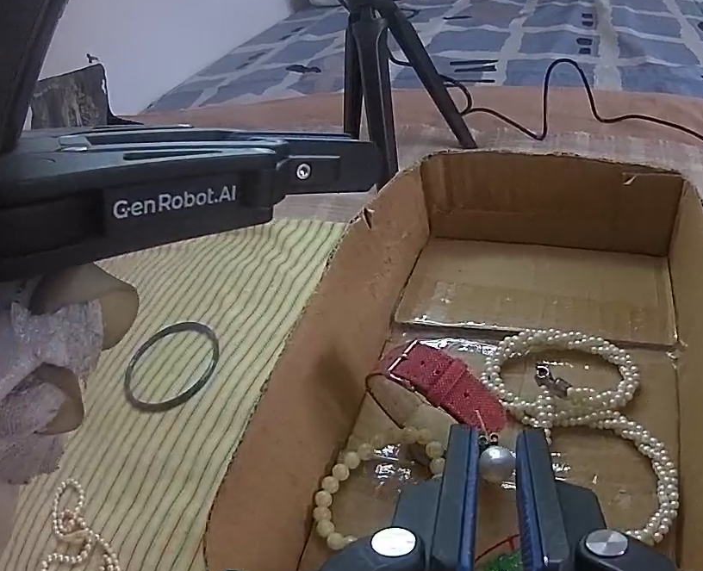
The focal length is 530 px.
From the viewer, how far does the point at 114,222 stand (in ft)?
0.319

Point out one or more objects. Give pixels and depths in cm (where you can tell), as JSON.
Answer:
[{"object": "pearl necklace", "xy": [602, 389]}, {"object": "greyish pearl stud", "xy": [497, 463]}, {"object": "small pearl strand", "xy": [80, 561]}, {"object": "pink watch strap", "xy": [446, 377], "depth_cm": 19.3}, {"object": "cream bead bracelet", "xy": [344, 475]}, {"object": "black bangle", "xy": [171, 366]}]

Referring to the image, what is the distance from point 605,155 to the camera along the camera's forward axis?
39.1cm

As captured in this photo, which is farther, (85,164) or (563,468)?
(563,468)

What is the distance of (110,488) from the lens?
0.871ft

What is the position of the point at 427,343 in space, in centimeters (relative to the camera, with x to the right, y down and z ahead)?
(4.0, 3.1, 27.9)

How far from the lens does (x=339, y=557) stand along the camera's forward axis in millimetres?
77

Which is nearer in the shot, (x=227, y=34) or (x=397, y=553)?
(x=397, y=553)

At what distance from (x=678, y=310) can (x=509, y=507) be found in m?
0.141

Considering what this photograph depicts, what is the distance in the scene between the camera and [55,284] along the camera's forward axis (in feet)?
0.412

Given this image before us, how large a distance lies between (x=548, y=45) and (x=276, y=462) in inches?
27.65

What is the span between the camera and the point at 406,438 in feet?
0.745

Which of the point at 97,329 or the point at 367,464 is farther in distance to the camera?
the point at 367,464

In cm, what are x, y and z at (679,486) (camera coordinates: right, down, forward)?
(13.4, 8.6, 18.0)

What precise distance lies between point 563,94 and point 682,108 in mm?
126

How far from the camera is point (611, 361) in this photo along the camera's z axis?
0.234 metres

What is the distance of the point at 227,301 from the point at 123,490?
0.145 metres

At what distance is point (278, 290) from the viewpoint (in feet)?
1.152
